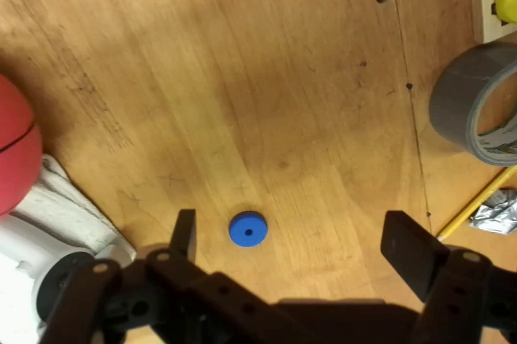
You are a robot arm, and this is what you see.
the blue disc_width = 4 centimetres
